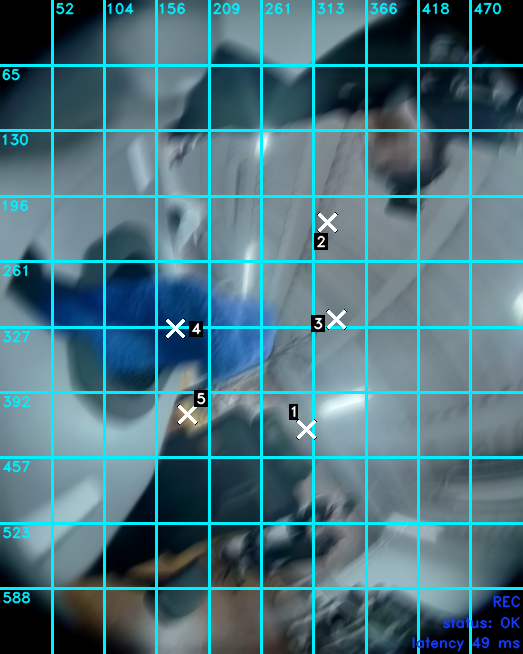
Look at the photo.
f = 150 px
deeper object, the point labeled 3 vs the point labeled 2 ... The point labeled 3.
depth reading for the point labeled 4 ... 0.05 m.
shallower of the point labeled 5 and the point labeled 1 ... The point labeled 5.
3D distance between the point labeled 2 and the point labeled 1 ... 3.78 m.
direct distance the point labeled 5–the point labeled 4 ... 1.03 m.
